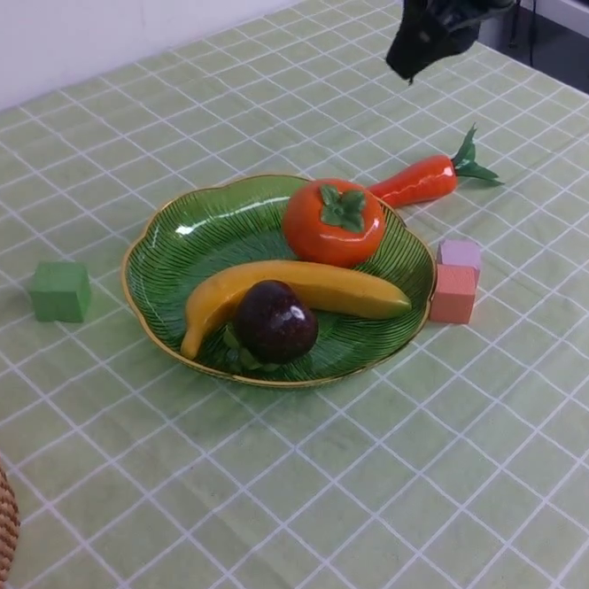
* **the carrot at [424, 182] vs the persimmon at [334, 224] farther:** The carrot.
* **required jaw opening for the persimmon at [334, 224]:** 8.5 centimetres.
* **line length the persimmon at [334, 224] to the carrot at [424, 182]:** 14.6 centimetres.
